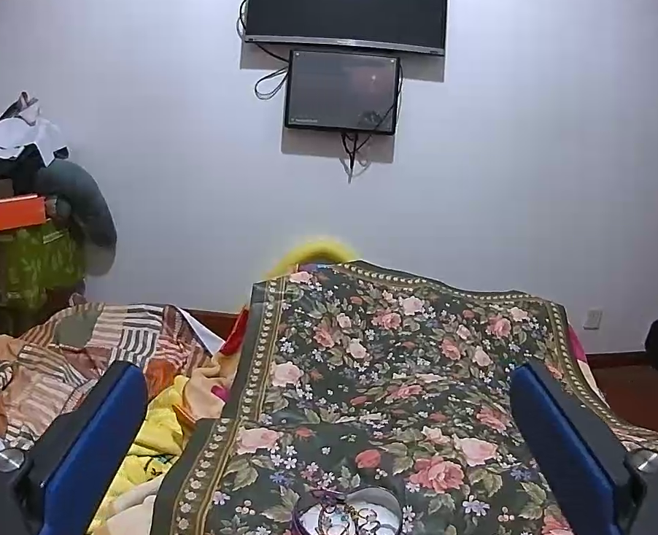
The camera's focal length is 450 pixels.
Q: Say which is more distant from the camera: point (501, 41) or point (177, 335). Answer in a sentence.
A: Point (501, 41) is further.
Q: Check whether the distance from the camera to point (554, 290) exceeds 1 metre.
A: yes
Q: From this vantage point, how far off is point (534, 33)? Tell me briefly.
A: Somewhere near 1.45 metres.
Q: Is point (589, 439) or is point (468, 257) the farther one from the camera? Tell me briefly.
A: Point (468, 257).
Q: So how far away from us is point (304, 428) in this picture? Answer in a sentence.
A: Its depth is about 0.51 metres.
Q: How far is point (501, 41) from point (589, 439)? Tell me briefly.
A: Roughly 1.76 metres in a straight line.
